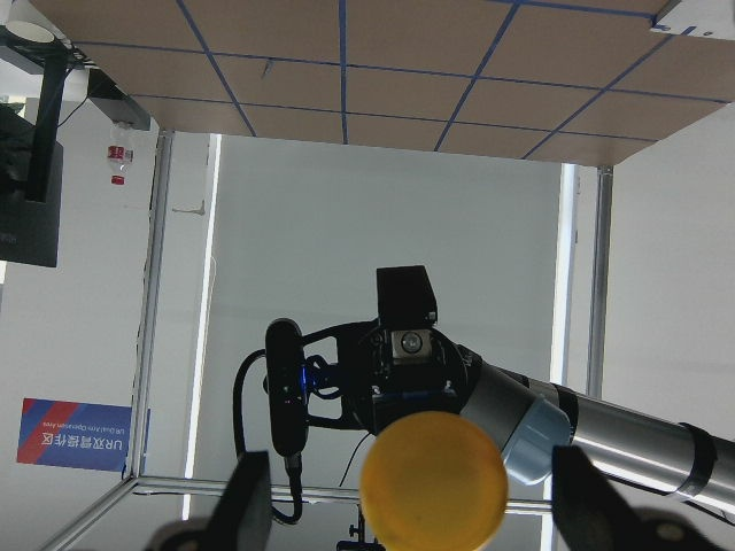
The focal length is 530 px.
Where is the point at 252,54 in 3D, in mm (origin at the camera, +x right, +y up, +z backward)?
(-211, 376, -918)

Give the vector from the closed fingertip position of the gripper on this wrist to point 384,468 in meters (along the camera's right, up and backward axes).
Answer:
(-0.008, 0.004, 0.009)

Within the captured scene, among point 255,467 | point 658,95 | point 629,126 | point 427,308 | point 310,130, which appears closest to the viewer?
point 255,467

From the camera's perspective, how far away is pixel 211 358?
7.530 ft

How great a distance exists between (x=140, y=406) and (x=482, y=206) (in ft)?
5.296

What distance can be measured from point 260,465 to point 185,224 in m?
2.326

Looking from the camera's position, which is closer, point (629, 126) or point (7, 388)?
point (629, 126)

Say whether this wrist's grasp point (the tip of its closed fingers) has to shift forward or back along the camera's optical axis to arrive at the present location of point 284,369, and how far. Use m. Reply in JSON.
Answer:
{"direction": "forward", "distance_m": 0.195}

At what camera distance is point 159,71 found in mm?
1017

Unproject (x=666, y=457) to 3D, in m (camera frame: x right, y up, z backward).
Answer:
(0.315, -0.200, -0.570)

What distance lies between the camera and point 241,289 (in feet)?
7.562

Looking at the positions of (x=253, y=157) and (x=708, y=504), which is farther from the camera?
(x=253, y=157)

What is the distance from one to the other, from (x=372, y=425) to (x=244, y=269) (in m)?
2.065

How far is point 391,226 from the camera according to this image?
2333mm

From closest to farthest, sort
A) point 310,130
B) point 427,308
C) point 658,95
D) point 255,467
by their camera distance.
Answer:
point 255,467, point 427,308, point 658,95, point 310,130

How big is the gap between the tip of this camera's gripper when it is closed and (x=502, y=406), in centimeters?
30.6

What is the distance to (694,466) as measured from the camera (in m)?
0.571

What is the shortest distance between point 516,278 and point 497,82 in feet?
4.889

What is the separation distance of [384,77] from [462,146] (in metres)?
0.425

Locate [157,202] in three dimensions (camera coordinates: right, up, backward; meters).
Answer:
(-0.533, 0.171, -1.310)

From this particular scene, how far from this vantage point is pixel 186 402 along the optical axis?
2.294m

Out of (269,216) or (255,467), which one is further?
(269,216)

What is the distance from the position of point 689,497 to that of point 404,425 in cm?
58.3

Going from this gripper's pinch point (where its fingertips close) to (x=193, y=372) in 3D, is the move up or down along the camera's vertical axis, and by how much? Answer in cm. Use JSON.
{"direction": "down", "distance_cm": 37.4}

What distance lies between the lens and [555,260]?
2355 millimetres

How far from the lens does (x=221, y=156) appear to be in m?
2.313

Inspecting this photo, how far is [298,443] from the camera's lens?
358mm
